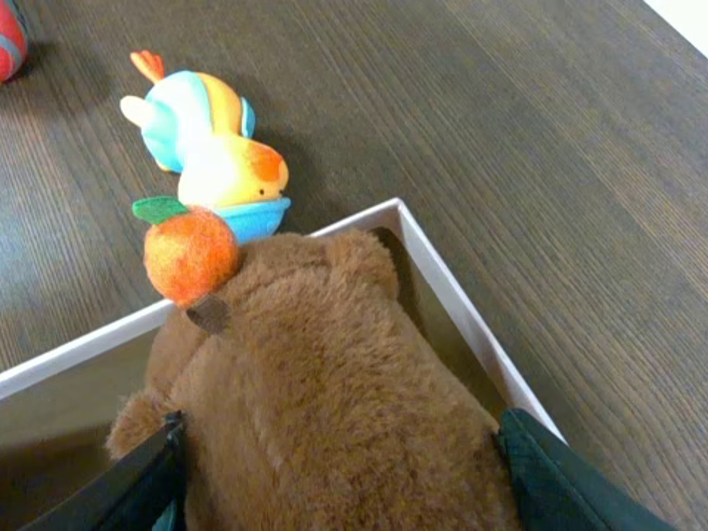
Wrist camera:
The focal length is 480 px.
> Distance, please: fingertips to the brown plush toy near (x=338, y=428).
1.3 cm
